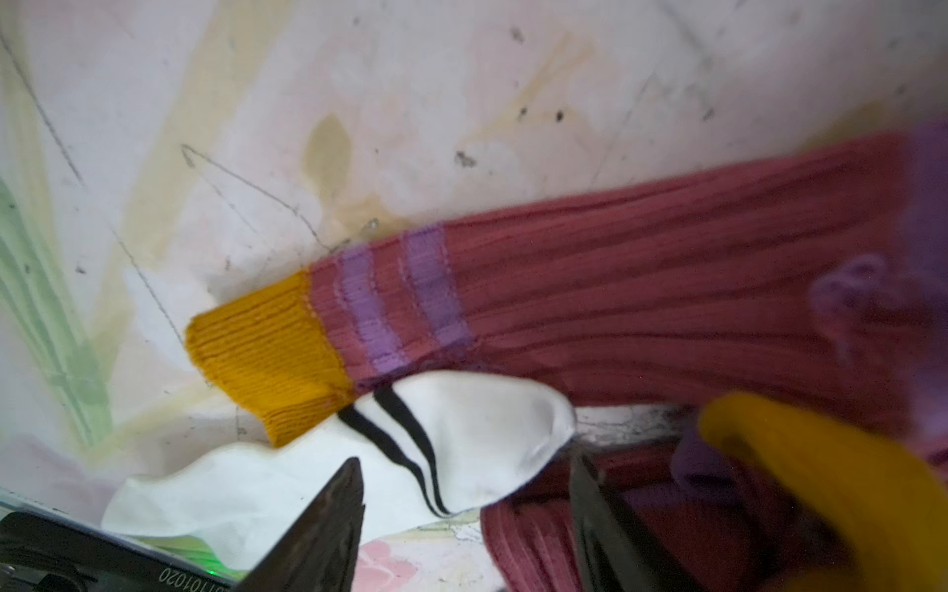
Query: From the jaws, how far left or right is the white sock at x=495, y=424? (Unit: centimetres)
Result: right by 0.8 cm
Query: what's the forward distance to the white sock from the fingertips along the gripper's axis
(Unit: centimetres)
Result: around 0.6 cm
